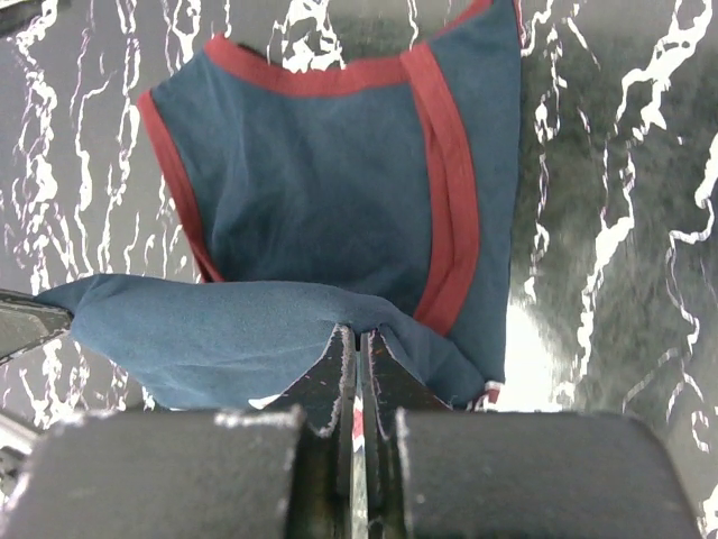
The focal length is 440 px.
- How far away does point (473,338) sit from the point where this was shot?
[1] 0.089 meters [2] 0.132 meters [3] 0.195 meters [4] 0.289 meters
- 4
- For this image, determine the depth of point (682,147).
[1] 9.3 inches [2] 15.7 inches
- 1
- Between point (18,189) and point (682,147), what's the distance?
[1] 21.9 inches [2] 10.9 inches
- 1
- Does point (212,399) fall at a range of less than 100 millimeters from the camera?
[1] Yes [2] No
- 2
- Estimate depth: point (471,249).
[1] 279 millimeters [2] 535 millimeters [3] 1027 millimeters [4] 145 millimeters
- 1
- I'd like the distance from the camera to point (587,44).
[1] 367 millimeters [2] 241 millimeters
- 2
